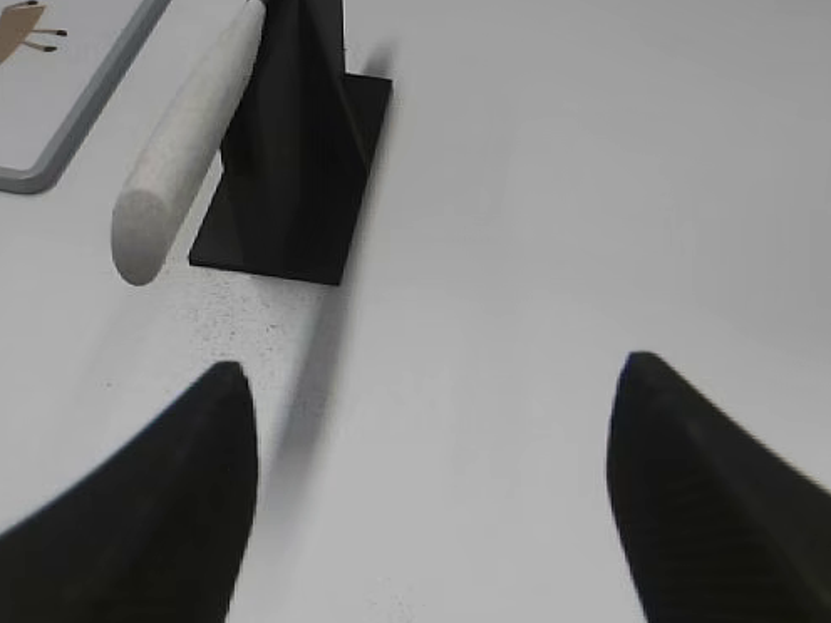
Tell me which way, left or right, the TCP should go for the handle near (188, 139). left
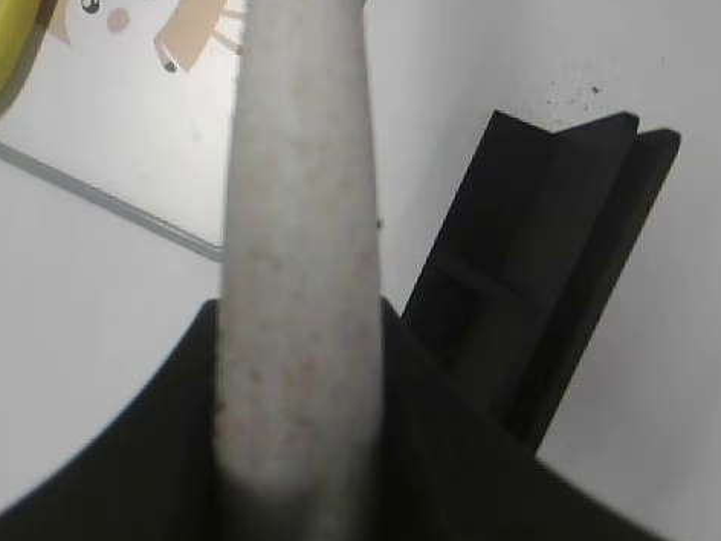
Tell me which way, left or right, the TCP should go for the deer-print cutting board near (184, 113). left
